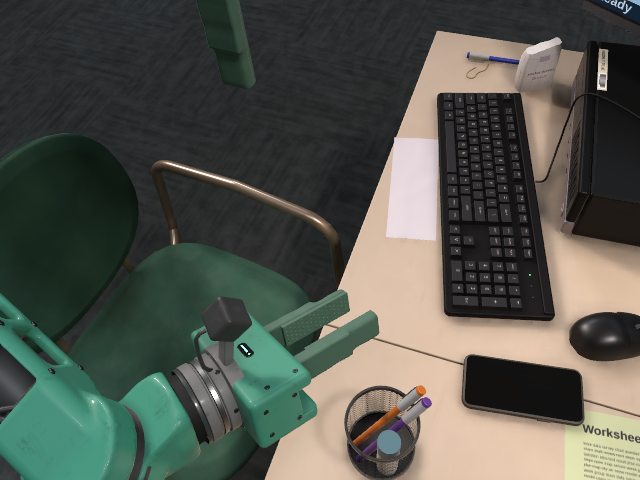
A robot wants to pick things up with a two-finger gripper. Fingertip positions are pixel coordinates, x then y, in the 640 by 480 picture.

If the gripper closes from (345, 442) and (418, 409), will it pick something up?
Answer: No

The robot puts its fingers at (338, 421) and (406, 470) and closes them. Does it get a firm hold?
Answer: Yes

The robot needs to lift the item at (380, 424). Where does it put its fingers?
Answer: [[344, 411], [422, 440]]

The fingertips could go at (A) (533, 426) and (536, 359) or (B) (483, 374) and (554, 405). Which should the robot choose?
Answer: A

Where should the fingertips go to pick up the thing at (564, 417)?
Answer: [[520, 357], [527, 424]]

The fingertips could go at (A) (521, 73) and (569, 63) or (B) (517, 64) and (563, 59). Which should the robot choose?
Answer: B

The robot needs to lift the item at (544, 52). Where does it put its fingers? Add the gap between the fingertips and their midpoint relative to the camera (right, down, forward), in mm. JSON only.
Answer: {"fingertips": [[516, 65], [563, 56]], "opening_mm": 85, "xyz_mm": [380, -309, 989]}

